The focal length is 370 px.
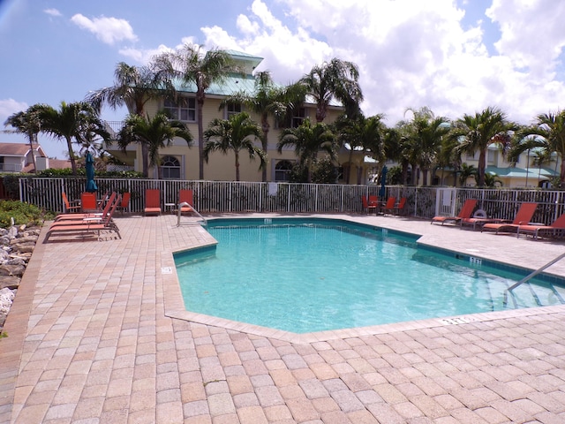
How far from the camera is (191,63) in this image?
18.2 metres

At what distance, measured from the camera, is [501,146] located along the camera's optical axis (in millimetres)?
18312

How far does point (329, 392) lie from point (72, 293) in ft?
12.5

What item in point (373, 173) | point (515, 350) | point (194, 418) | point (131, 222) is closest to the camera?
point (194, 418)

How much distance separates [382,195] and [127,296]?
16.4 metres

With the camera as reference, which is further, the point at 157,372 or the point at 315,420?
the point at 157,372

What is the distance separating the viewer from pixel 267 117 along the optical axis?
66.9ft

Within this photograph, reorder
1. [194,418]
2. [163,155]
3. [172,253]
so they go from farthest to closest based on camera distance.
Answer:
[163,155] > [172,253] > [194,418]

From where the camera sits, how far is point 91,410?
2.47 m

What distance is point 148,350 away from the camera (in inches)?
132

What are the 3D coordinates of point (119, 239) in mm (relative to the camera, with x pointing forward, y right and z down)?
(9180, -4065, 694)

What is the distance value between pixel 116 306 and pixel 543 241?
1161 centimetres

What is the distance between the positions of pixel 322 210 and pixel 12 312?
54.9ft

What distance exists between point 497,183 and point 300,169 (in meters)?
22.9

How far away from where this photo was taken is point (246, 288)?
277 inches

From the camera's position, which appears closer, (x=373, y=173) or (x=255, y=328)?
(x=255, y=328)

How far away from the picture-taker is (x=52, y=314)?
4133 mm

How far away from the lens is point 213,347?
3447 millimetres

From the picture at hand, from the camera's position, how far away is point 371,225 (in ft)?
47.2

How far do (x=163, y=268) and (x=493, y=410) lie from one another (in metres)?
5.21

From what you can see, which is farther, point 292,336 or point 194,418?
point 292,336

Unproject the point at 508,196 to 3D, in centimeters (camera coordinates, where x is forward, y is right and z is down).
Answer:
(1376, 847, -58)

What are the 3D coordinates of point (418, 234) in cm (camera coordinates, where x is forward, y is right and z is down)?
(1192, 442, 73)
